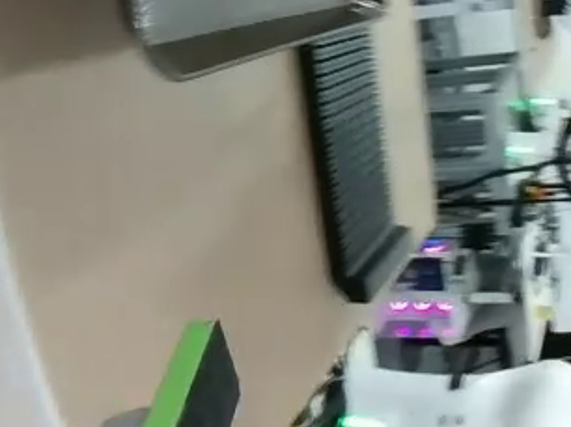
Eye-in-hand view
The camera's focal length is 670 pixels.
Which of the spot at pixel (124,323) and the spot at pixel (260,207) is at the front, depth-wise?
the spot at pixel (124,323)
What is the distance between the camera and the spot at pixel (448,399) (inches)? Roughly is fine.
40 inches
Looking at this photo, would you say the spot at pixel (107,239) is nearer to the camera than the spot at pixel (392,146)? (Y/N)
Y
Please tell me the depth of the spot at pixel (250,166) as seen from the camera. Give it in inches. Roughly is fine.
25 inches
Say the depth of the spot at pixel (504,336). Give it in inches. Roughly is fine.
127 inches
